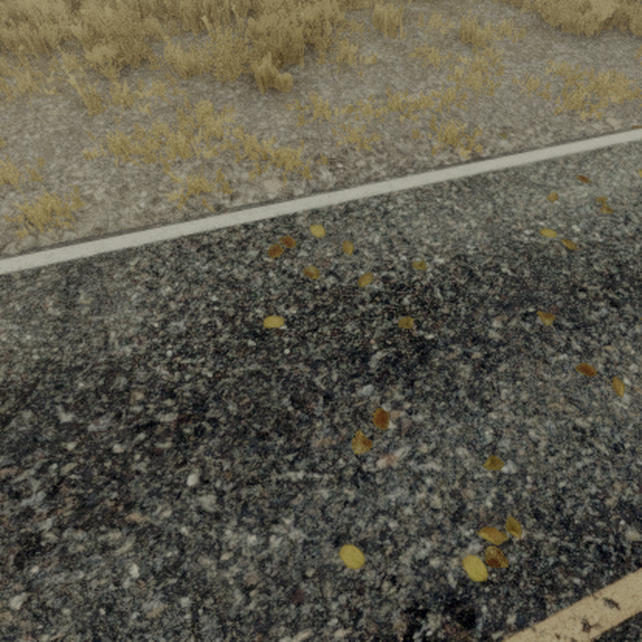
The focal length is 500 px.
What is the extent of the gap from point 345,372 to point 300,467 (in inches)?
28.3

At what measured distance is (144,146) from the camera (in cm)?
504

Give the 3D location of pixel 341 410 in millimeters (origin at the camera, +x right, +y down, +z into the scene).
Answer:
(154, 588, 3218)

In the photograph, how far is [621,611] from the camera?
2.46m

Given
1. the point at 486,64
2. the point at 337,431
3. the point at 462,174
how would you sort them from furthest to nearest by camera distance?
1. the point at 486,64
2. the point at 462,174
3. the point at 337,431

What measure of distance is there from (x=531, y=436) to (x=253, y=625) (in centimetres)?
196

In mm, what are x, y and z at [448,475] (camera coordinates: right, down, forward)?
(797, 954, 2935)

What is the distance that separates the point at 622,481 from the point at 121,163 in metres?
4.94

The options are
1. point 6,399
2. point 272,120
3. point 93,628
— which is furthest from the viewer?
point 272,120

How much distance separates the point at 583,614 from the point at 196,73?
20.1 ft

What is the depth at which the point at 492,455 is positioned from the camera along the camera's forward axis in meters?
2.98

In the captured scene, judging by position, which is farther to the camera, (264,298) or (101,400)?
(264,298)

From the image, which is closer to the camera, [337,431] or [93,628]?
[93,628]

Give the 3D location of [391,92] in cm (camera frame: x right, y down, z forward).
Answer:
(84, -260, 574)

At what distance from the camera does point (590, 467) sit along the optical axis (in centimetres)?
293

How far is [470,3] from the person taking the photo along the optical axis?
7.10m

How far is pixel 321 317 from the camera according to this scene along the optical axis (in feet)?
12.1

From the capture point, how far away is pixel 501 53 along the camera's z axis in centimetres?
624

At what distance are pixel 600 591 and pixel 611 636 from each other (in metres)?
0.22

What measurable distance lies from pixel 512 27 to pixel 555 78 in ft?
3.60

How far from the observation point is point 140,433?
3176mm

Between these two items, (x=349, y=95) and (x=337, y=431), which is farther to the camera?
(x=349, y=95)

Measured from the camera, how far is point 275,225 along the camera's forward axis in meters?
4.29
